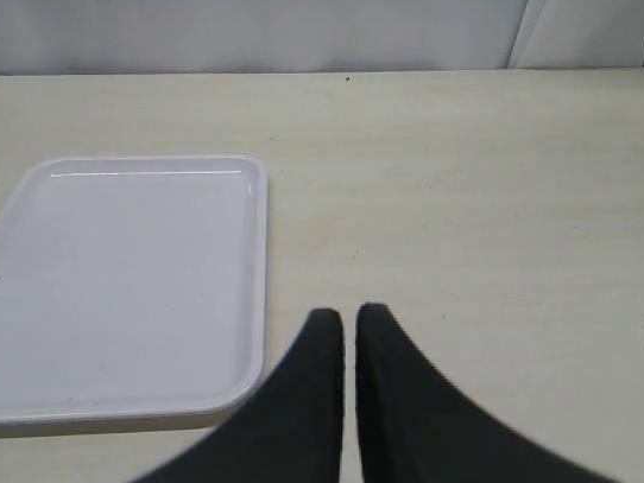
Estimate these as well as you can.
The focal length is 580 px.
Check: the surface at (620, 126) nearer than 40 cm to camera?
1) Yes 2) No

2

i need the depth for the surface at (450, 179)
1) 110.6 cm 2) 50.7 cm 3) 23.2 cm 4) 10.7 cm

2

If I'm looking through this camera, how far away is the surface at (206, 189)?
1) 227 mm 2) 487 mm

2

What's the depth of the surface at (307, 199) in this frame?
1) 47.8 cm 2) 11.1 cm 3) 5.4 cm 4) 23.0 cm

1

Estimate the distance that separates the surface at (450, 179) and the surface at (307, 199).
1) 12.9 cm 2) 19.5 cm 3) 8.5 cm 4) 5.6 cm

1

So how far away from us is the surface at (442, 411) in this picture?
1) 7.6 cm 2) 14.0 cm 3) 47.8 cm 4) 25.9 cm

1

